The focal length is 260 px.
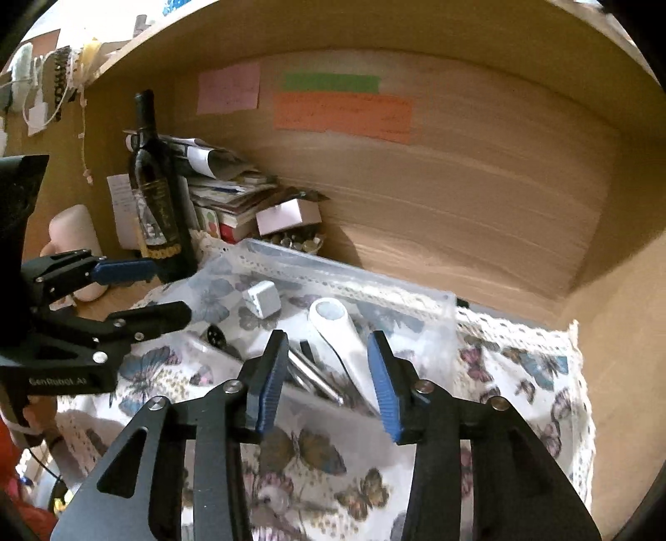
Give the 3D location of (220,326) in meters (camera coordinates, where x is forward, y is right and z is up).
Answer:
(0.284, -0.126, -0.060)

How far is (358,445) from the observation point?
0.602 feet

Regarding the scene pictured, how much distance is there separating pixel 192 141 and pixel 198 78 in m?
0.224

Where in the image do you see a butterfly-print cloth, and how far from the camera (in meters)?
[316, 458], 0.172 meters

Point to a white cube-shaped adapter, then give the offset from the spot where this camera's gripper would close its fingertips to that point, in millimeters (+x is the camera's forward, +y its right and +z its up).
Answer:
(262, 299), offset (158, -73, 10)

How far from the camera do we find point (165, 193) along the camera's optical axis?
0.918ft

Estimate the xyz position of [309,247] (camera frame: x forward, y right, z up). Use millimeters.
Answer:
(357, -23, 39)

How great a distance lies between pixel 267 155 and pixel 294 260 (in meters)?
0.201

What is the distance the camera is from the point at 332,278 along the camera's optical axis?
34.4 centimetres

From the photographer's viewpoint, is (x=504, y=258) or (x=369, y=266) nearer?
(x=504, y=258)

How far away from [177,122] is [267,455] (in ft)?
1.931

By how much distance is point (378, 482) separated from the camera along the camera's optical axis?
0.154 meters

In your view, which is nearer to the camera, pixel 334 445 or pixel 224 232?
pixel 334 445

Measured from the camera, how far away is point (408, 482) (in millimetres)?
153

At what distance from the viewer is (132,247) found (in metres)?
0.391

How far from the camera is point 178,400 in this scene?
199 mm

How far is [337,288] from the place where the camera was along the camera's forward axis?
13.75 inches

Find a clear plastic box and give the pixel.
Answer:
[416, 298]

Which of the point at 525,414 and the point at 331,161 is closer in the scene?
the point at 525,414

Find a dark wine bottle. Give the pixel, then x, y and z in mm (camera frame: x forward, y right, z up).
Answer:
[160,200], at (278, -218, 100)

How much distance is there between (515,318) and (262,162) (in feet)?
1.522
